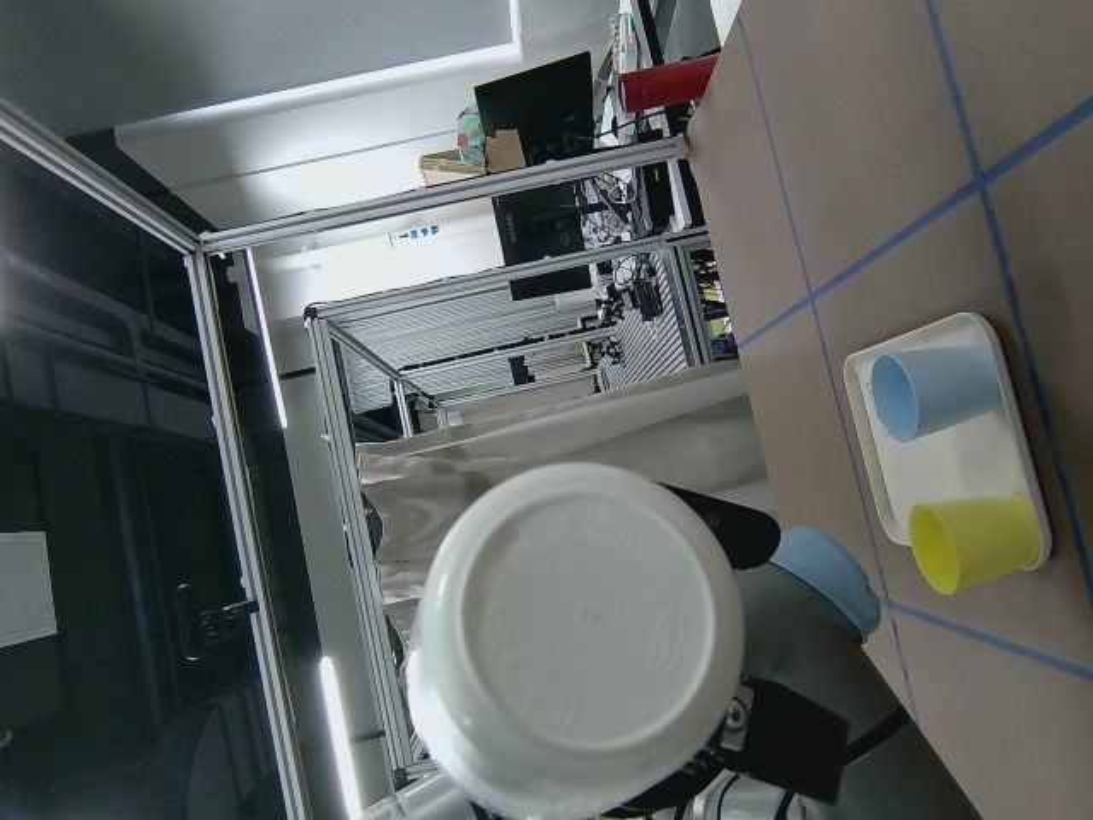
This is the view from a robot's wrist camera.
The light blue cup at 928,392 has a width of 6.5 cm.
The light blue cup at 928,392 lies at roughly 63.2 cm from the camera.
